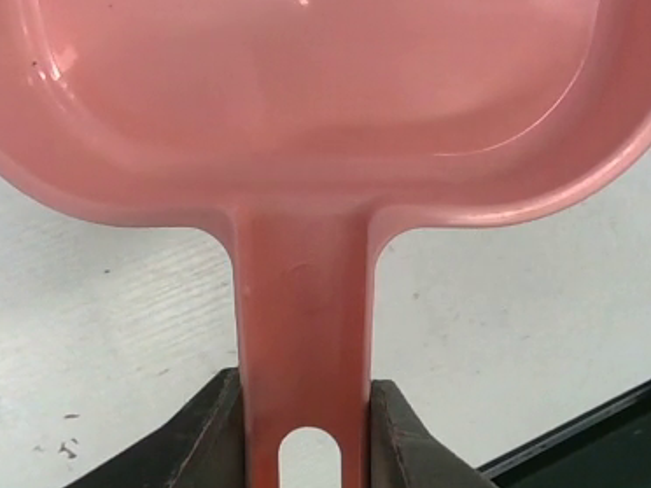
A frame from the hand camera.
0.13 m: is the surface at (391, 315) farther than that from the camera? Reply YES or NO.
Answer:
YES
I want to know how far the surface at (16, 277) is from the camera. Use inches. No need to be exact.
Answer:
about 10 in
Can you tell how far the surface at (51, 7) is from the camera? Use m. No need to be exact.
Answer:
about 0.14 m
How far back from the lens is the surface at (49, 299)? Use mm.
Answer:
about 271 mm
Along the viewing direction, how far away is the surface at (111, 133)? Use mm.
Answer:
about 146 mm
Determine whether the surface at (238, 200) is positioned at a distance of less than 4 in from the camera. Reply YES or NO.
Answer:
NO
